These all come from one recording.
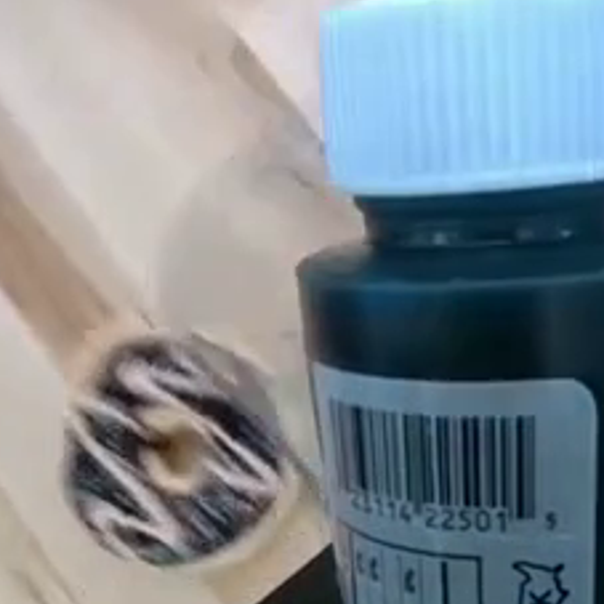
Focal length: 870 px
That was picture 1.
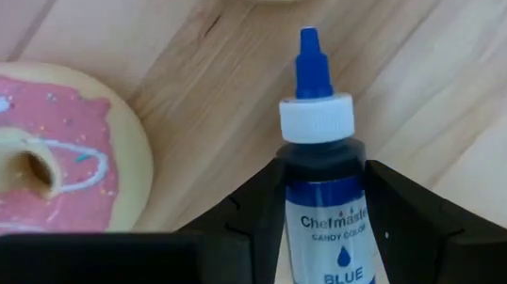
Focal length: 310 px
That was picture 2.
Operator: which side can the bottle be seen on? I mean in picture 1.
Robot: right
